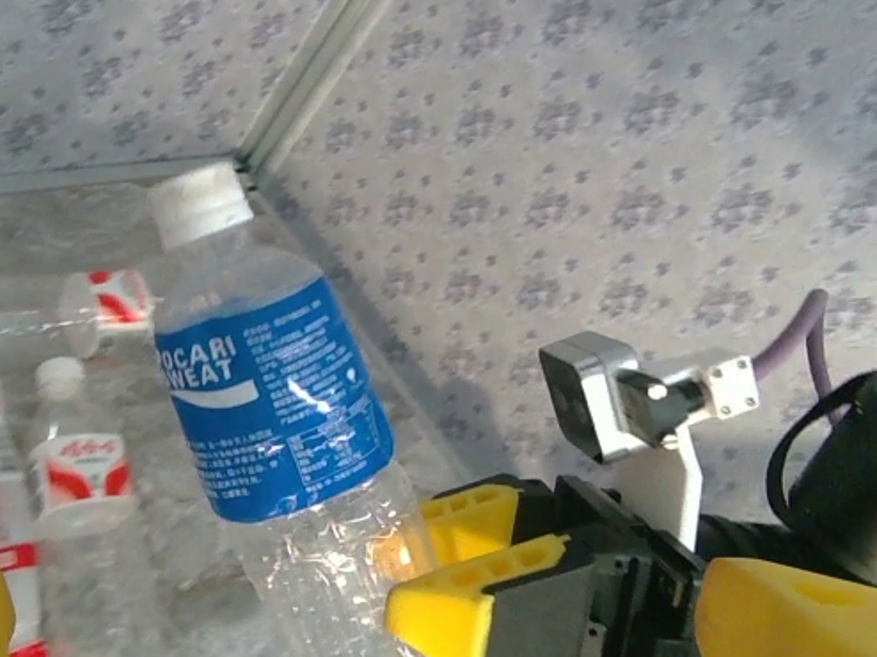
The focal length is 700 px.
Depth aside, aligning with the white cap at [199, 205] needs a move of 2 inches to the left and 1 inch up.
Depth-wise, along the approach, the white cap at [199, 205] lies in front of the fingers by 6 inches.
